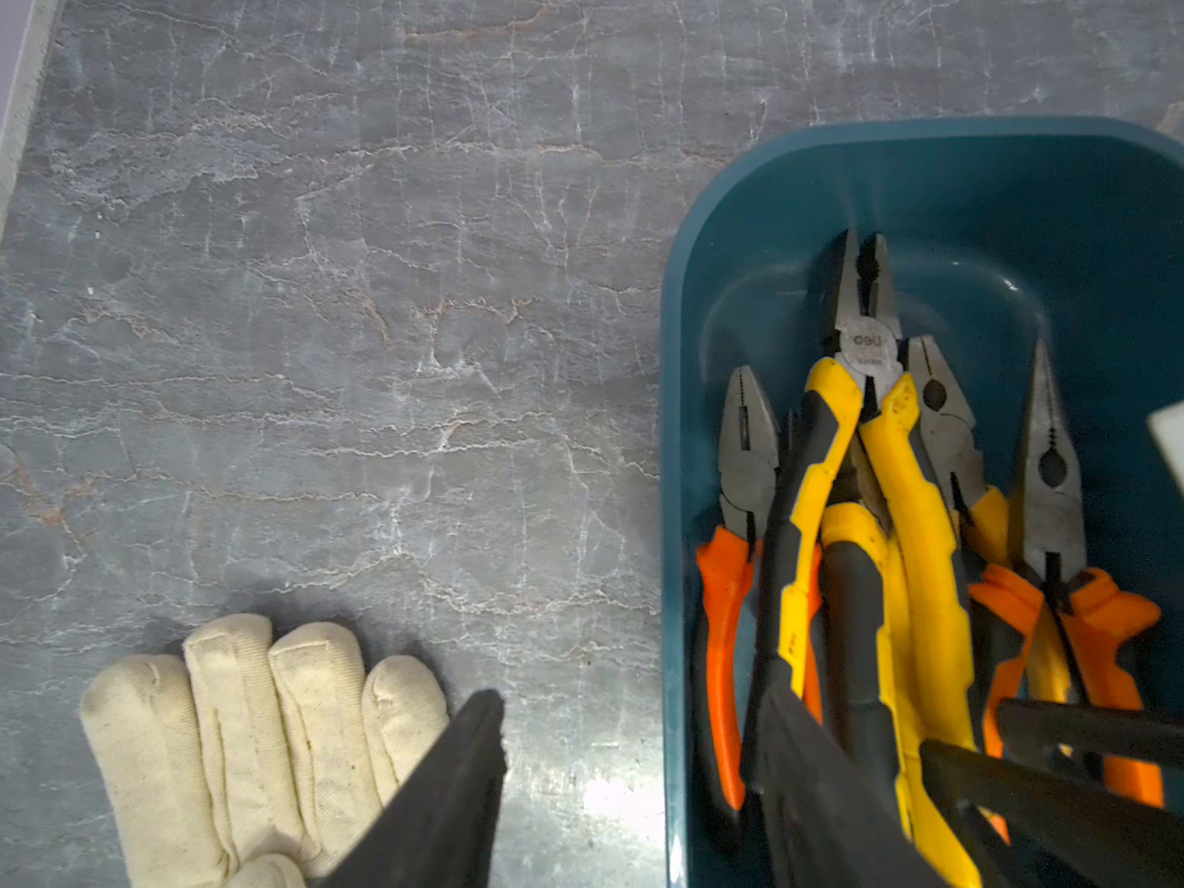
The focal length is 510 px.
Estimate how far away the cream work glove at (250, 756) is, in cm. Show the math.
Physical size: about 13.1 cm
Edges: (110, 799), (443, 697)
Apparent size = sqrt((443 - 110)^2 + (799 - 697)^2) = 348 px
Distance from the camera = focal length * physical size / apparent size = 510 * 13.1 / 348 = 19.2 cm
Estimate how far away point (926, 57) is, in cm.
20.9
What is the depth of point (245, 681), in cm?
19.0
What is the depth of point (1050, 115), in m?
0.206
